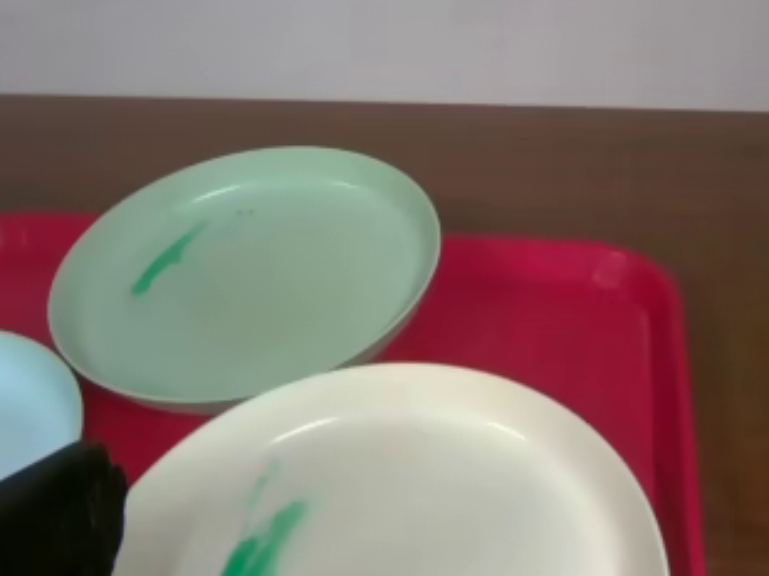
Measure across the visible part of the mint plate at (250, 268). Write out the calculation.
Real span ~ 18.6 cm
Opposite edges: (56, 339), (433, 210)
Span in pixels = sqrt((433 - 56)**2 + (339 - 210)**2) = 398 px
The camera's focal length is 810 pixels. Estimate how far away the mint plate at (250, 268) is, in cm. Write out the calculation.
Distance from the camera = focal length * real span / span in pixels = 810 * 18.6 / 398 = 37.9 cm
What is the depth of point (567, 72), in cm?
60.5
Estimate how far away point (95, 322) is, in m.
0.38
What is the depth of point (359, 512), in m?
0.29
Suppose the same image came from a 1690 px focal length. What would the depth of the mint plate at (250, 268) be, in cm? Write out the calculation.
Distance from the camera = focal length * real span / span in pixels = 1690 * 18.6 / 398 = 79.0 cm
